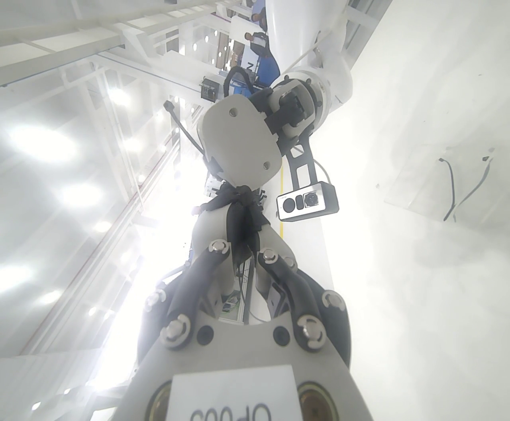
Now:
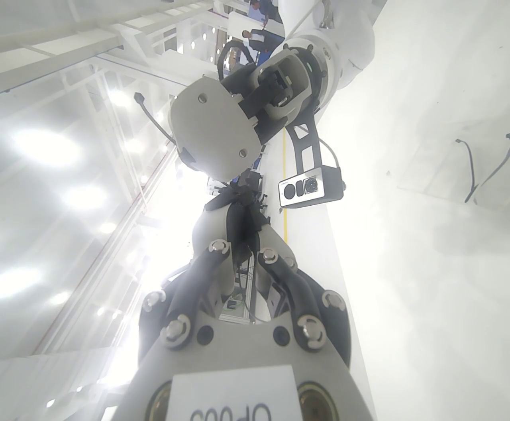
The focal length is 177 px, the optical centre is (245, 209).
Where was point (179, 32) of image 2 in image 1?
[181, 33]
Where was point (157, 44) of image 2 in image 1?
[159, 44]
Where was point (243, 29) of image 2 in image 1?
[245, 32]
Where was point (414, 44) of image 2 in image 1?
[404, 63]
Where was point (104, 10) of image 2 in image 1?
[107, 9]
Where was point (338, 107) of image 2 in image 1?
[333, 118]
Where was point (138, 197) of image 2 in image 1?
[135, 197]
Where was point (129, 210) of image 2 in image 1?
[125, 209]
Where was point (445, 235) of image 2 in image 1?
[426, 250]
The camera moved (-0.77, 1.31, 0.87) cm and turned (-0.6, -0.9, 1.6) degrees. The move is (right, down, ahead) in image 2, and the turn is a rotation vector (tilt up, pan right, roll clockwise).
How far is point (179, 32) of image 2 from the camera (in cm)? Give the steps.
Match in image 1: (181, 33)
Lens distortion: small
Without the rotation = (181, 33) rotated by (0.6, 0.9, -1.6) degrees = (179, 32)
Disparity in x = 179 - 179 = 0 px, too small to triangulate
Estimated depth ≈ 538.2 cm
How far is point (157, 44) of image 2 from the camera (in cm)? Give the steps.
Match in image 1: (159, 44)
Lens distortion: small
Without the rotation = (159, 44) rotated by (0.6, 0.9, -1.6) degrees = (157, 44)
Disparity in x = 157 - 157 = 0 px, too small to triangulate
Estimated depth ≈ 470.3 cm
